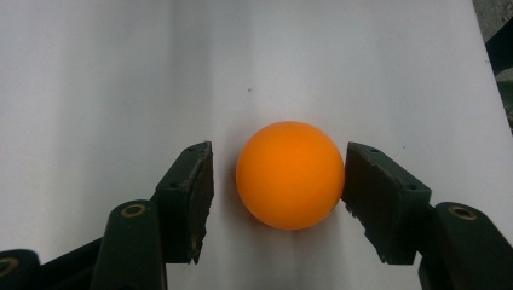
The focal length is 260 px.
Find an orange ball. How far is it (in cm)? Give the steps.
Location: (290, 175)
Endpoints: (251, 137), (328, 214)
Apparent size = √((328 − 251)² + (214 − 137)²) = 109 px
Real size ≈ 3.9 cm
Distance from the camera = focal length × real size ÷ apparent size = 260 × 3.9 ÷ 109 = 9.3 cm
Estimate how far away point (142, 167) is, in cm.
12.0
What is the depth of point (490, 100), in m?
0.128
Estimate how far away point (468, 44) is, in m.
0.134
